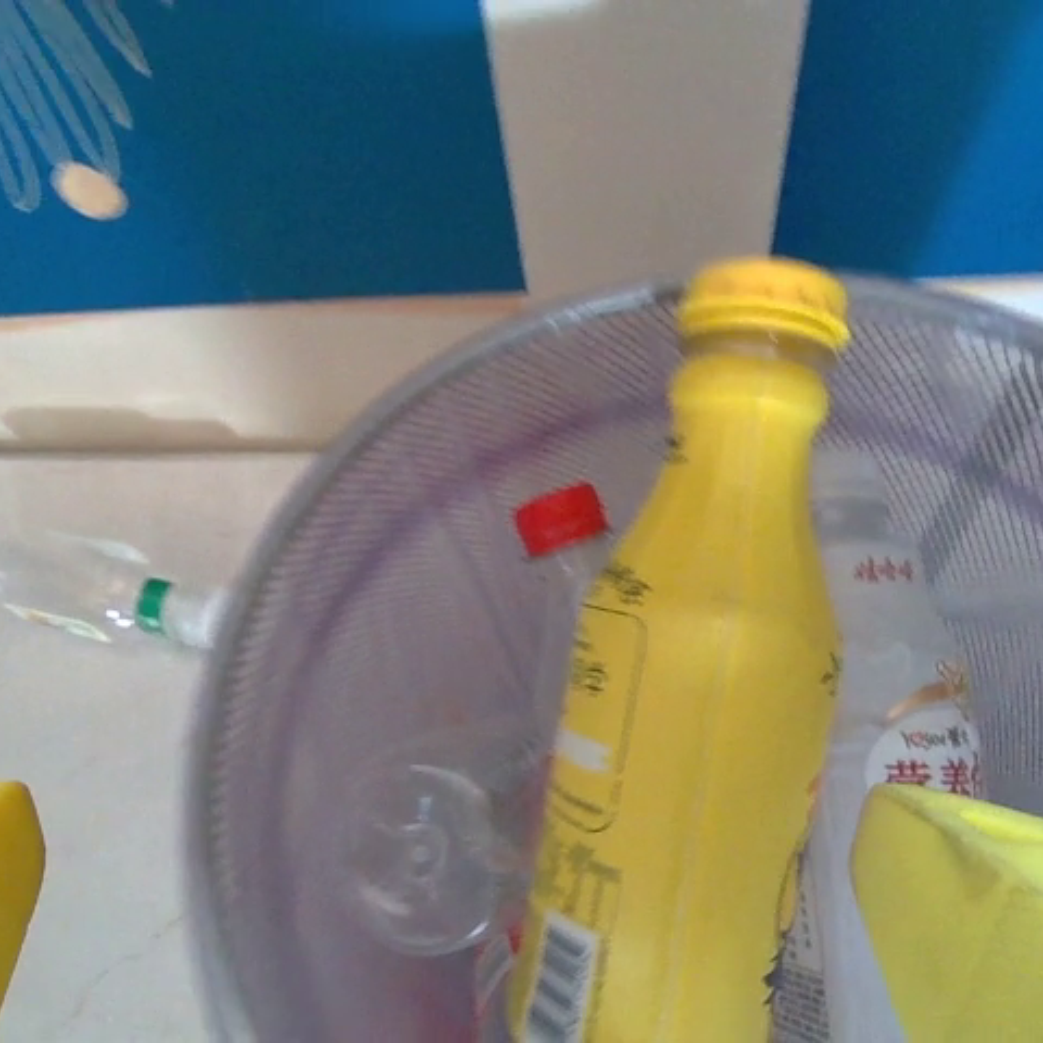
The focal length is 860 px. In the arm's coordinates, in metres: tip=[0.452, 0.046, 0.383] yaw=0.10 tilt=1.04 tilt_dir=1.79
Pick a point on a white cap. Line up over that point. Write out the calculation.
White cap: at (842, 472)
Going straight down, the gripper lands at: (547, 954)
Error right in the picture: about 0.098 m
Error up in the picture: about 0.133 m
Picture right, in the arm's axes = (cos(yaw), sin(yaw)) = (cos(0.10), sin(0.10)) = (0.995, 0.100)
Picture up, in the arm's axes = (-sin(yaw), cos(yaw)) = (-0.100, 0.995)
Move = error right * picture right + error up * picture up = 0.098 * (0.995, 0.100) + 0.133 * (-0.100, 0.995) = (0.084, 0.142) m
New position = tip + move = (0.452, 0.046) + (0.084, 0.142) = (0.536, 0.188) m
Distance to move = sqrt(0.084^2 + 0.142^2) = 0.165 m
Already lined up (within 0.02 m)? 0.165 >= 0.02, so no
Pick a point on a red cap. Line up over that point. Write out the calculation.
Red cap: at (557, 520)
Going straight down, the gripper lands at: (547, 954)
Error right in the picture: about 0.010 m
Error up in the picture: about 0.132 m
Picture right, in the arm's axes = (cos(yaw), sin(yaw)) = (cos(0.10), sin(0.10)) = (0.995, 0.100)
Picture up, in the arm's axes = (-sin(yaw), cos(yaw)) = (-0.100, 0.995)
Move = error right * picture right + error up * picture up = 0.010 * (0.995, 0.100) + 0.132 * (-0.100, 0.995) = (-0.003, 0.132) m
New position = tip + move = (0.452, 0.046) + (-0.003, 0.132) = (0.449, 0.178) m
Distance to move = sqrt((-0.003)^2 + 0.132^2) = 0.132 m
Already lined up (within 0.02 m)? 0.132 >= 0.02, so no
